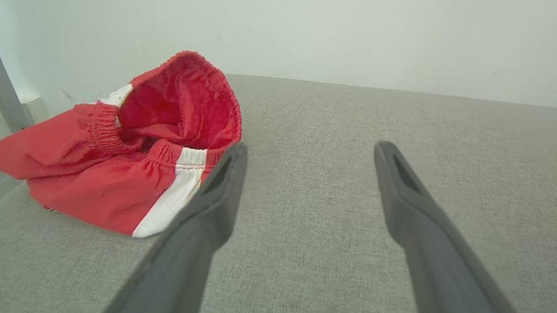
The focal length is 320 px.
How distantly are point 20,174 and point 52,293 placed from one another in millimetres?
111

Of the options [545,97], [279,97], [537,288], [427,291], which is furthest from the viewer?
[545,97]

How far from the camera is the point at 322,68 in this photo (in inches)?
26.26

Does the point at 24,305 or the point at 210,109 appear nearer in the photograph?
the point at 24,305

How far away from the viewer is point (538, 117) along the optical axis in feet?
1.28

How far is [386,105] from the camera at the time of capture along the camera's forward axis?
1.356 feet

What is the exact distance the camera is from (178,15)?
2.223 feet

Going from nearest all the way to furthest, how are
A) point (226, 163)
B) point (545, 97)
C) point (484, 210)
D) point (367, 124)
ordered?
point (226, 163) < point (484, 210) < point (367, 124) < point (545, 97)

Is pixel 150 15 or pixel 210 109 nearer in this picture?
pixel 210 109

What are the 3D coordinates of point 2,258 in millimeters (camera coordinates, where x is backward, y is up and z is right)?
(-252, -79, -212)

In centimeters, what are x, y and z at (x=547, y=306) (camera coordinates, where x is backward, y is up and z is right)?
(-19.1, -10.1, 17.9)

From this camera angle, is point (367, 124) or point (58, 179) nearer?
point (58, 179)

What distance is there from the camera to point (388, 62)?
0.63 metres

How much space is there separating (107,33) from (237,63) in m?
0.32

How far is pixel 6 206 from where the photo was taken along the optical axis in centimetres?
29.5

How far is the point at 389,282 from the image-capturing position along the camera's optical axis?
0.21 m

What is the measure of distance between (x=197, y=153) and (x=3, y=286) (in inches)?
6.56

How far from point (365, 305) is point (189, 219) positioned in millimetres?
169

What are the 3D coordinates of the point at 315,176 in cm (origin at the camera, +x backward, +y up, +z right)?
(-29.4, -1.8, 3.5)

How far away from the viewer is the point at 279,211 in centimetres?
26.4

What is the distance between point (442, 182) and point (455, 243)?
9.42 inches

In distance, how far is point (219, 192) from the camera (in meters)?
0.09

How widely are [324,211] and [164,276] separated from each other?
204 millimetres
